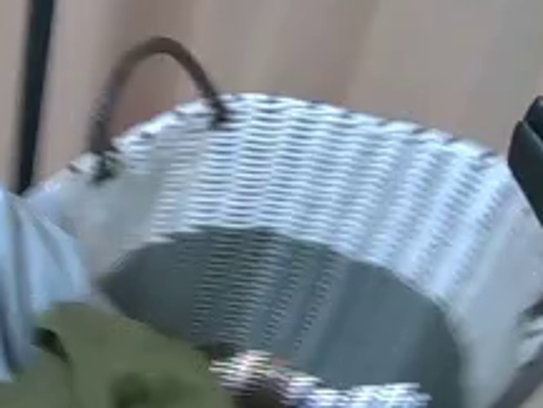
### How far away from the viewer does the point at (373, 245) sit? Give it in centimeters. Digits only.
83.4

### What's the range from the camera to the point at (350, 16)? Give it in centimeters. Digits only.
76.7

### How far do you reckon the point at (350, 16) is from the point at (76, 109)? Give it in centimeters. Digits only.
30.6

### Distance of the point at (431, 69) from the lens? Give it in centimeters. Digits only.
80.3

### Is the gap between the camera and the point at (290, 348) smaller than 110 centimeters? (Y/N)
Y.

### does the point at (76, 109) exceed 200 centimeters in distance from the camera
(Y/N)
N.

